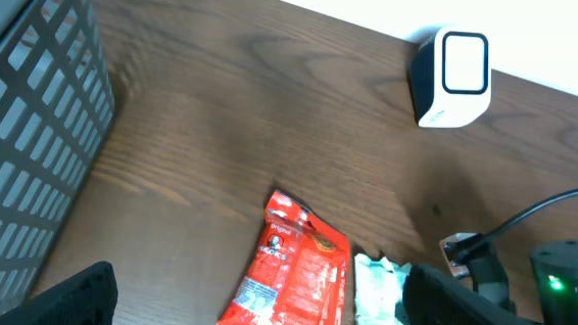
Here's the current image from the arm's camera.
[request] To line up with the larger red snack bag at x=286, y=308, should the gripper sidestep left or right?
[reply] Right.
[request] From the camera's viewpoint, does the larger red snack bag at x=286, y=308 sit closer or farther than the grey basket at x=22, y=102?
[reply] Farther.
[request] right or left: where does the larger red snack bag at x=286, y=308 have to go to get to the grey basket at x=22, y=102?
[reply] Left.
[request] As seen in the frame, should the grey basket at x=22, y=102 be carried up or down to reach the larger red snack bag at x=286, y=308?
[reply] Down.
